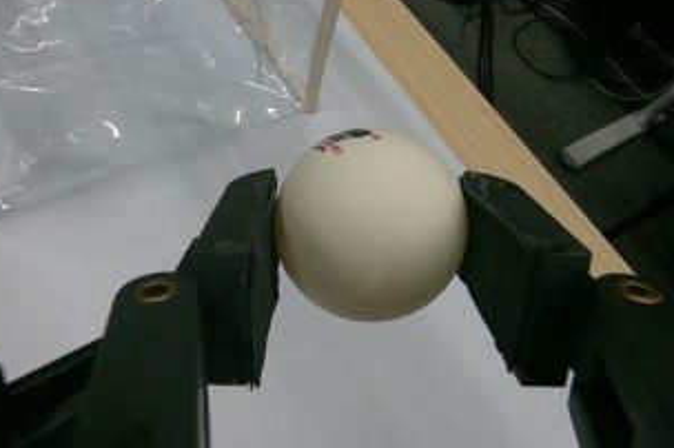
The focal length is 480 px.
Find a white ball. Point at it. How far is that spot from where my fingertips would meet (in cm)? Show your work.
Where the fingertips would meet: pixel (367, 209), depth ≈ 11.2 cm
White ball: pixel (371, 214), depth ≈ 7.6 cm
Ahead = object depth - fingertip depth = 7.6 - 11.2 = -3.6 cm
Right of the fingertips ≈ -0.2 cm
Down from the fingertips ≈ -0.1 cm
Distance = √(ahead² + right² + down²) = √((-3.6)² + (-0.2)² + (-0.1)²) = 3.6 cm
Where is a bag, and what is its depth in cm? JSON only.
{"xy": [100, 38], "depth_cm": 37.1}
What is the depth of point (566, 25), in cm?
167.4
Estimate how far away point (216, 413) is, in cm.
26.1
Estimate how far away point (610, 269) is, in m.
0.408
